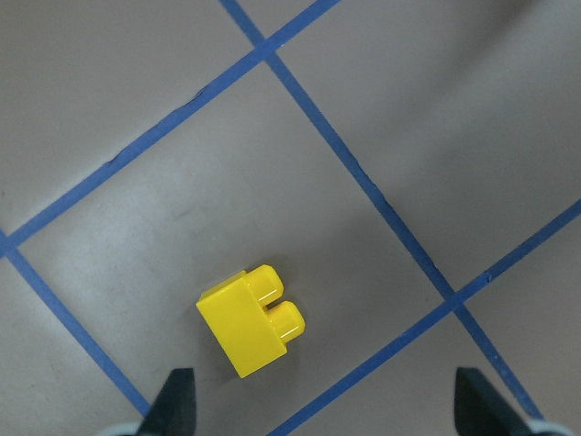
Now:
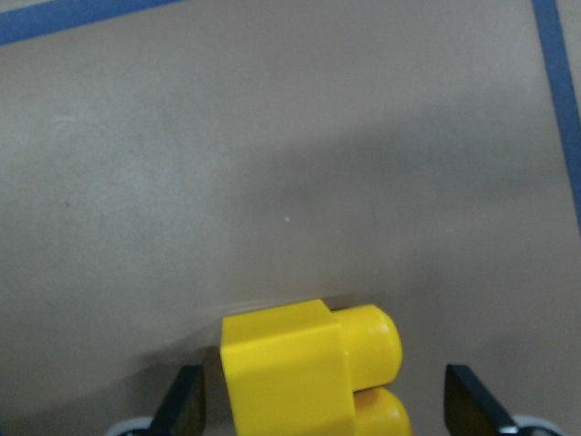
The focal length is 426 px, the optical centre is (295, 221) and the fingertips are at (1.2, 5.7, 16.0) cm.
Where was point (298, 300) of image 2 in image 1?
[234, 274]
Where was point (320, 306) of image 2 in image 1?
[243, 272]
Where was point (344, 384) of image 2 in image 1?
[254, 303]
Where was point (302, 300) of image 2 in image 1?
[235, 273]
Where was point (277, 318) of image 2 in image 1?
[222, 285]
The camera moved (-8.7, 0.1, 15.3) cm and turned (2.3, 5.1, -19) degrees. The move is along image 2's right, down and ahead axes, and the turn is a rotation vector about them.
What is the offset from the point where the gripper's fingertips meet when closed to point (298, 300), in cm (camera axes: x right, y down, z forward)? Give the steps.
Match in image 1: (234, 274)
Lens distortion: small
Corrected for the turn = (234, 274) rotated by (-2.3, -5.1, 19) degrees = (178, 263)
Shift in x = 178 - 298 = -120 px
Pixels from centre = 178 - 295 = -117 px
Depth = (focal length * move right - pixels from centre * move ahead) / shift = (426 * (-8.7) - (-117) * 15.3) / (-120) = (-3706.2 - (-1790.1)) / (-120) = -1916.1 / (-120) = 16.0 cm
Right of the camera = (x - centre x) * depth / focal length = (298 - 295) * 16.0 / 426 = 0.1 cm
Down from the camera = (y - centre y) * depth / focal length = (300 - 221) * 16.0 / 426 = 3.0 cm
From the fingertips = (right, down, depth) - fingertips = (0.1, 3.0, 16.0) - (1.2, 5.7, 16.0) = (-1.1, -2.7, 0.0) cm
Between the fingers? no
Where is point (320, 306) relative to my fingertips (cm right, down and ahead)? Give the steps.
Match in image 1: (243, 272)
Lens distortion: small
Corrected for the turn = (243, 272) rotated by (-2.3, -5.1, 19) degrees = (187, 264)
Shift in x = 187 - 320 = -133 px
Pixels from centre = 187 - 295 = -108 px
Depth = (focal length * move right - pixels from centre * move ahead) / shift = (426 * (-8.7) - (-108) * 15.3) / (-133) = (-3706.2 - (-1652.4)) / (-133) = -2053.8 / (-133) = 15.4 cm
Right of the camera = (x - centre x) * depth / focal length = (320 - 295) * 15.4 / 426 = 0.9 cm
Down from the camera = (y - centre y) * depth / focal length = (306 - 221) * 15.4 / 426 = 3.1 cm
From the fingertips = (right, down, depth) - fingertips = (0.9, 3.1, 15.4) - (1.2, 5.7, 16.0) = (-0.3, -2.6, -0.6) cm
Between the fingers? no
